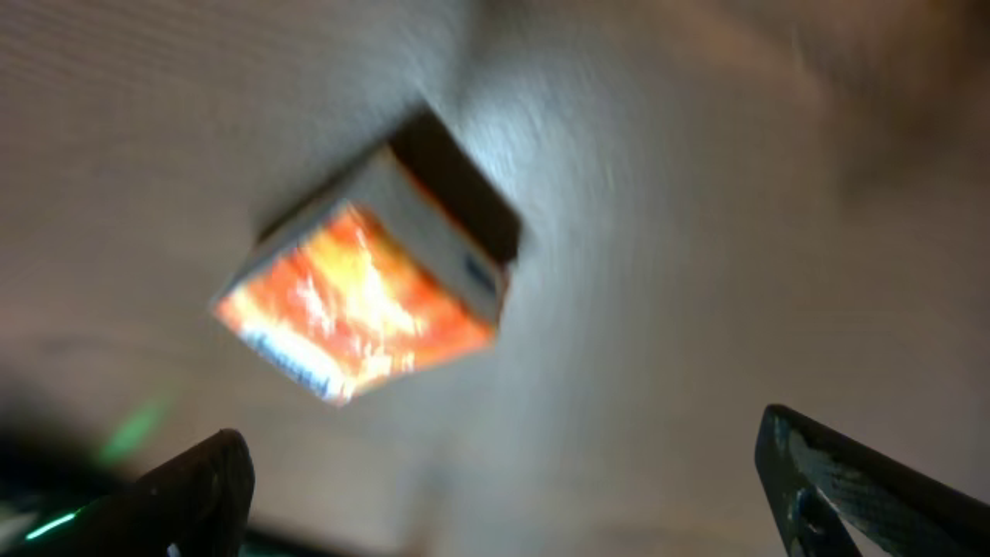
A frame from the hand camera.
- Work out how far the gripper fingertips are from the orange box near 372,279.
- Approximately 2.1 inches.
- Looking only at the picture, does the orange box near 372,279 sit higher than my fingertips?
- Yes.
